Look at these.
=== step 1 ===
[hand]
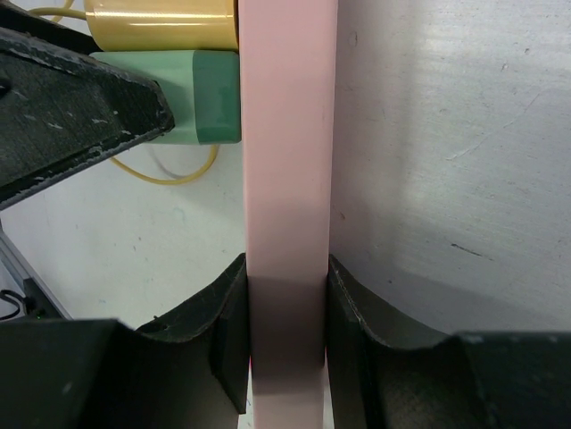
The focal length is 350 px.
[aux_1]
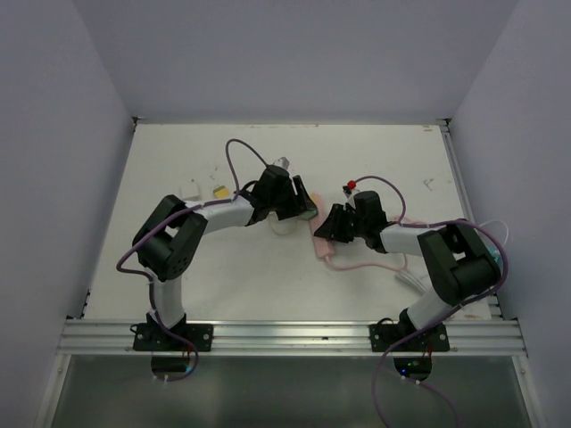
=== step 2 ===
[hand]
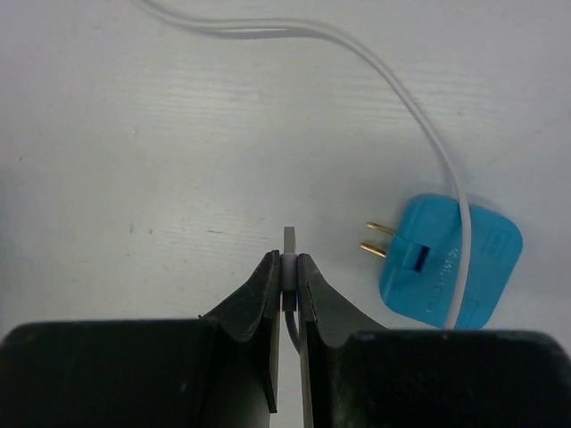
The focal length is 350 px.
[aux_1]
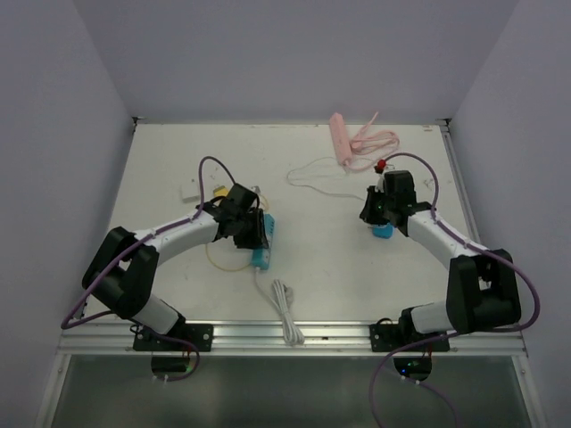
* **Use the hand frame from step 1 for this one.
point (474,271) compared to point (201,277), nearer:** point (474,271)
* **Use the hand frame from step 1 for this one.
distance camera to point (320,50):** 9 centimetres
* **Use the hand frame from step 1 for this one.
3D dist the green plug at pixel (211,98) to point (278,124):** 2 centimetres
